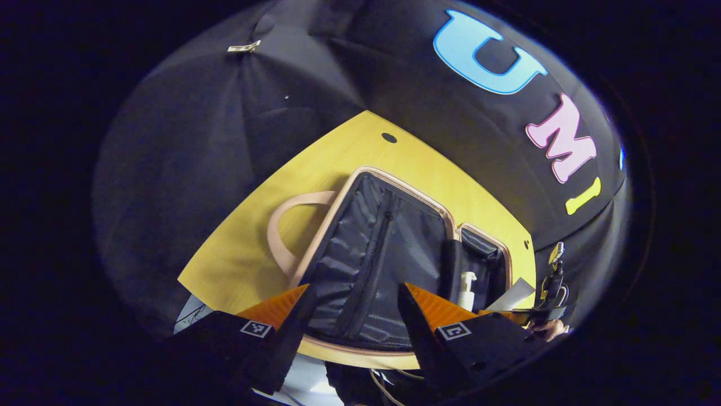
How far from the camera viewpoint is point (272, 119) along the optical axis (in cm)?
48.8

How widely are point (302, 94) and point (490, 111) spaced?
0.611 meters

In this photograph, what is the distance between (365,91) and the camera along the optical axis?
1.714 feet

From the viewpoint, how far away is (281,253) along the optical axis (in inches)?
8.95

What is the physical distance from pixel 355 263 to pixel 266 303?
0.156 metres

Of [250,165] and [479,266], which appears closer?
[479,266]

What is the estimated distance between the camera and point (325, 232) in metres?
0.232

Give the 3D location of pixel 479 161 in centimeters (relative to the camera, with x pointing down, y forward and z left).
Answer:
(-18.7, 55.2, -41.8)

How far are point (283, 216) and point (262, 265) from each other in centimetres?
9.5

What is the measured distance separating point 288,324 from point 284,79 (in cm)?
65.5

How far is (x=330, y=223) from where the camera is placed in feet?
0.797

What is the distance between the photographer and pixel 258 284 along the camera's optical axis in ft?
0.644

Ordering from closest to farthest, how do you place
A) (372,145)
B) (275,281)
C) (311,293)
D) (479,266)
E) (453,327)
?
(453,327) < (311,293) < (275,281) < (479,266) < (372,145)

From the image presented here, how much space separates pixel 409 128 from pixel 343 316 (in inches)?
25.52

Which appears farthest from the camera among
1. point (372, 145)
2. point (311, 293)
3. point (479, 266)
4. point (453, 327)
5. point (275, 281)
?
point (372, 145)

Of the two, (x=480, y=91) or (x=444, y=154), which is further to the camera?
(x=444, y=154)

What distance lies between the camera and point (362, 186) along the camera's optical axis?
12.11 inches

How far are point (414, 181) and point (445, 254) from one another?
228 millimetres

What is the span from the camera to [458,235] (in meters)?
0.325

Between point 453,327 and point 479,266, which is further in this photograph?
point 479,266

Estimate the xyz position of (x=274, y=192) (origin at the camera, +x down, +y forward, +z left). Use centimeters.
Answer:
(-2.9, 28.6, 15.6)

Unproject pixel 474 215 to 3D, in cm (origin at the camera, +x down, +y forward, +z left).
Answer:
(2.9, 48.5, -33.4)

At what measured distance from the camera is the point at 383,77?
1.442 feet
